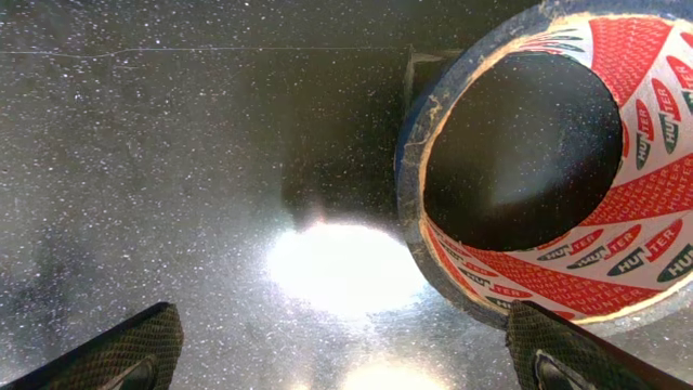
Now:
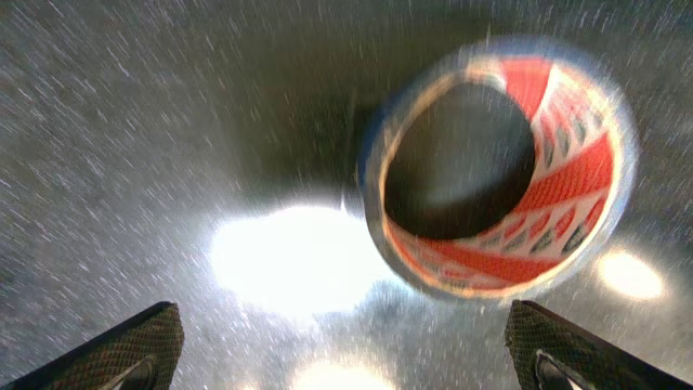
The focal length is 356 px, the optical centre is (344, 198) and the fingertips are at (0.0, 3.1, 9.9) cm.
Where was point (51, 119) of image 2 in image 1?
[90, 100]
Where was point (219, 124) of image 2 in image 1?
[258, 93]
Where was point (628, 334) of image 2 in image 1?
out of view
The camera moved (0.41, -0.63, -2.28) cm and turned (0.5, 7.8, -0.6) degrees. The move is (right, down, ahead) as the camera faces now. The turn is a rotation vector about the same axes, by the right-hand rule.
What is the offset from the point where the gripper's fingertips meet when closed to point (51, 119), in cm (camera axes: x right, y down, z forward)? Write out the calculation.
Match in image 1: (90, 100)
Lens distortion: small
With the camera's turn undone = (90, 100) rotated by (-0.5, -7.8, 0.6) degrees = (10, 89)
Shift in x = 10 - 51 = -41 px
Pixels from centre = 10 - 344 = -334 px
Depth = (focal length * move right - pixels from centre * move ahead) / shift = (356 * 0.41 - (-334) * (-2.28)) / (-41) = (145.96 - 761.52) / (-41) = -615.56 / (-41) = 15.0 cm
Right of the camera: about -12.5 cm
Down from the camera: about -3.4 cm
From the fingertips = (right, down, depth) - fingertips = (-12.5, -3.4, 15.0) - (0.0, 3.1, 9.9) = (-12.5, -6.5, 5.1) cm
Would closing now pinch that exact spot? no
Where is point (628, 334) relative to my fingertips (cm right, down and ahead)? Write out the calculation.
Match in image 1: out of view, so can't triangulate
Depth: about 18.1 cm
Right of the camera: about 14.6 cm
Down from the camera: about 7.0 cm
From the fingertips = (right, down, depth) - fingertips = (14.6, 7.0, 18.1) - (0.0, 3.1, 9.9) = (14.6, 3.9, 8.2) cm
Would closing now pinch that exact spot? no
